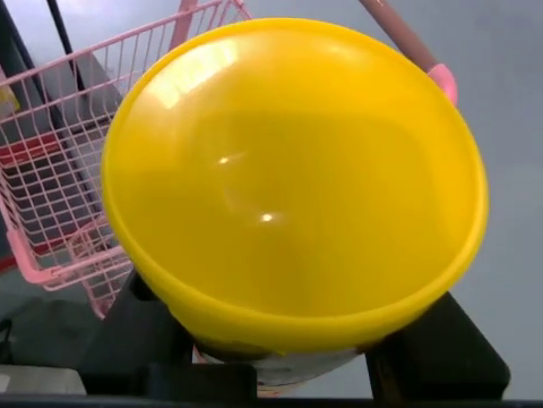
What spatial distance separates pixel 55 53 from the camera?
1308 millimetres

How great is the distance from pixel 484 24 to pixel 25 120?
2.21 metres

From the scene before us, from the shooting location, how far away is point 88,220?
1051mm

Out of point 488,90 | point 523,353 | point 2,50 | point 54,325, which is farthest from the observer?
point 488,90

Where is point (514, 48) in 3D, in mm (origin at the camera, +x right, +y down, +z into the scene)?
(1242, -802, 2027)

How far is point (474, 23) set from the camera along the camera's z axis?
6.624ft

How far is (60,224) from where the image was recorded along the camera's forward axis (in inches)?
39.31

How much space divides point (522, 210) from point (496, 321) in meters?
0.49

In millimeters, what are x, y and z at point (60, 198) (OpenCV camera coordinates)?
(-612, -14, 1037)

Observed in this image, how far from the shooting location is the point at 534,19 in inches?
85.01

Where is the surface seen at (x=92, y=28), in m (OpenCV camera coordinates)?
(-0.720, -0.704, 1.448)

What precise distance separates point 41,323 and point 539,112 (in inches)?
88.84

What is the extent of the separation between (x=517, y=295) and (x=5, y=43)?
5.630 feet

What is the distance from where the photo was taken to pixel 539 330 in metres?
1.38

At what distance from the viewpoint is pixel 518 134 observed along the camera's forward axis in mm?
1793

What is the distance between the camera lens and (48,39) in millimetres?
1324

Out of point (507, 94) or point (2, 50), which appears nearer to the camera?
point (2, 50)

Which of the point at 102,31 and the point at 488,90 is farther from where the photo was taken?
the point at 488,90

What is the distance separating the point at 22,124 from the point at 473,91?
185.7cm

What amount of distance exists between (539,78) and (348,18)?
1.01 m

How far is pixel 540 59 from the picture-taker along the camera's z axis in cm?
204.1

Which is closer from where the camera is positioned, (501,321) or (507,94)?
(501,321)

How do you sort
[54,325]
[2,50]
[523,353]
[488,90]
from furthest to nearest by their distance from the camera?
[488,90], [523,353], [54,325], [2,50]
